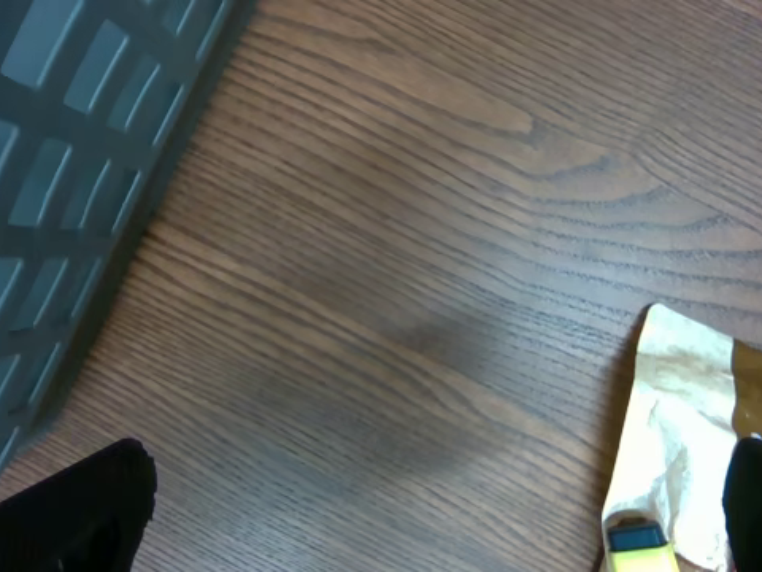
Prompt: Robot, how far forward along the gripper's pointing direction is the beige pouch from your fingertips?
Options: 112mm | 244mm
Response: 112mm

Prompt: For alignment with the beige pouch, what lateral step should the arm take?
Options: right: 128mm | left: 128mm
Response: right: 128mm

